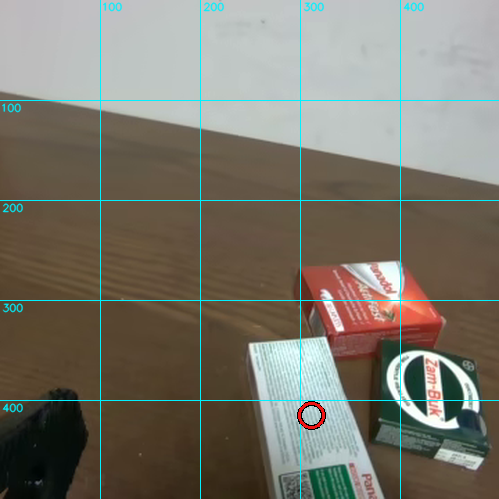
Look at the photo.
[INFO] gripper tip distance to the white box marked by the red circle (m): 0.157
